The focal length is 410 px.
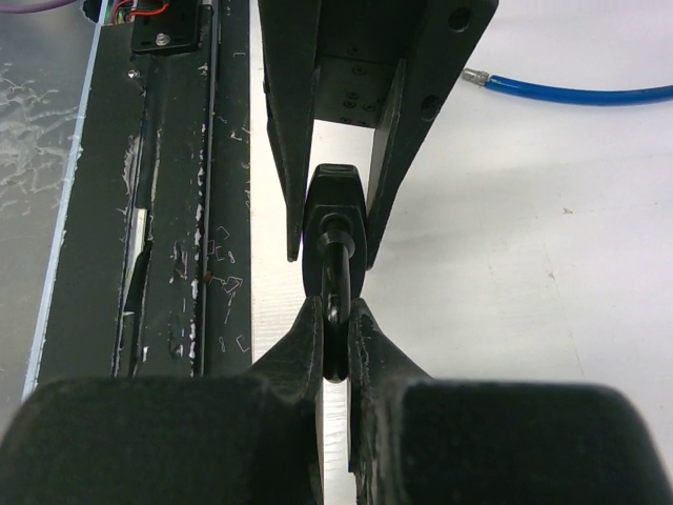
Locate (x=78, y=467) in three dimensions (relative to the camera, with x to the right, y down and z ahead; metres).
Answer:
(-0.020, 0.016, 0.030)

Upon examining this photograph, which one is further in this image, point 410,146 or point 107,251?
point 107,251

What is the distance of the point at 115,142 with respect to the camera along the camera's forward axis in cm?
38.9

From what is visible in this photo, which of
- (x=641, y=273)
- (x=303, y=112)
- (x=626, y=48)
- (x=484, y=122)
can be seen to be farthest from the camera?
(x=626, y=48)

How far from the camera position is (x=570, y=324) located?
30.6cm

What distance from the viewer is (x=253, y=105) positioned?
0.406 m

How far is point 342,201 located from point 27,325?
0.308 m

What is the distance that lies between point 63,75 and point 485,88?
43.3 cm

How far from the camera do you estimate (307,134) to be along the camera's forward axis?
164 millimetres

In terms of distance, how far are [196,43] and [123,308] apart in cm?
28.5

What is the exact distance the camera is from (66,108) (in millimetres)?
409

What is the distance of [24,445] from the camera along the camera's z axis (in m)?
0.032

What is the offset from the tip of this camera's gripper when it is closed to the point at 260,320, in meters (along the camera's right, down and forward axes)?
(-0.062, 0.031, 0.172)

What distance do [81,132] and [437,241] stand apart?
0.354m

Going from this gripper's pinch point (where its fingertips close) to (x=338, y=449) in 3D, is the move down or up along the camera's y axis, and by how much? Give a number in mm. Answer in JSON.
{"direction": "down", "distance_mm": 25}

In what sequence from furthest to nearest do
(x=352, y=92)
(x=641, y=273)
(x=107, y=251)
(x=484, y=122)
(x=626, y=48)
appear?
(x=626, y=48) → (x=484, y=122) → (x=107, y=251) → (x=641, y=273) → (x=352, y=92)

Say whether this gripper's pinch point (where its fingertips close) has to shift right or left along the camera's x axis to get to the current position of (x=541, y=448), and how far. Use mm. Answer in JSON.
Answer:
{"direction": "right", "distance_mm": 16}

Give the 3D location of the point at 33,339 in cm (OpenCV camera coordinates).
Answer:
(-24.3, 6.5, 32.2)

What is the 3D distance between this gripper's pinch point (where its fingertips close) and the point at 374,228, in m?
0.050

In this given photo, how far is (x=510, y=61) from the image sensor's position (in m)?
0.406

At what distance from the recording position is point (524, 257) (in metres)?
0.328

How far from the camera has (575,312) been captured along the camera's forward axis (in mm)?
309

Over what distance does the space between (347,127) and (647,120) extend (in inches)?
10.78

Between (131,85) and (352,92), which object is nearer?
(352,92)

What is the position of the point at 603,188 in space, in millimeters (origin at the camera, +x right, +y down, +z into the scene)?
(224, -58, 348)

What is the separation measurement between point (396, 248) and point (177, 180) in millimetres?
208

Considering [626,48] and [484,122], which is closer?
[484,122]
